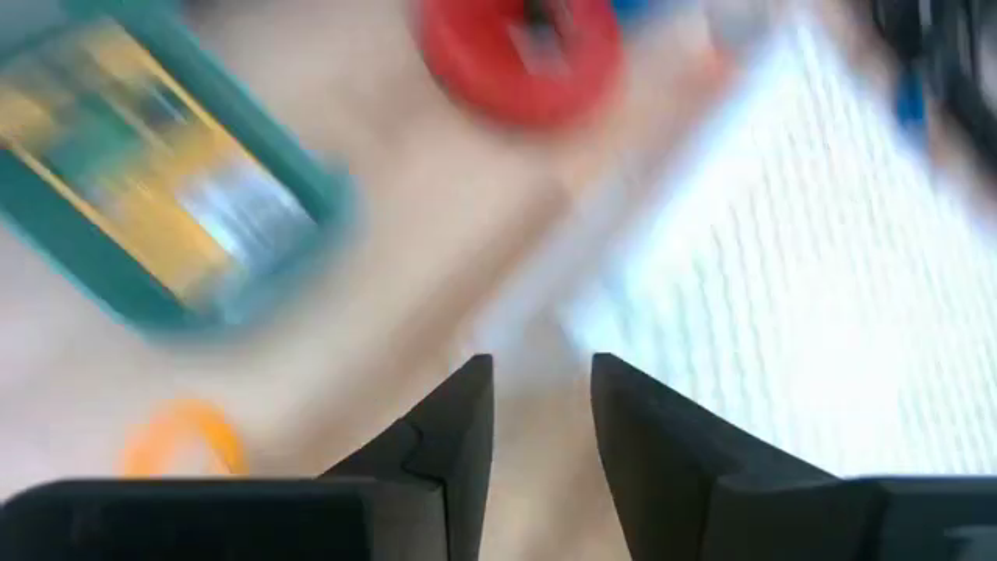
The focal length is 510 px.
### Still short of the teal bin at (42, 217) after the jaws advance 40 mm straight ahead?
Yes.

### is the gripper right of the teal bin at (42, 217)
Yes.

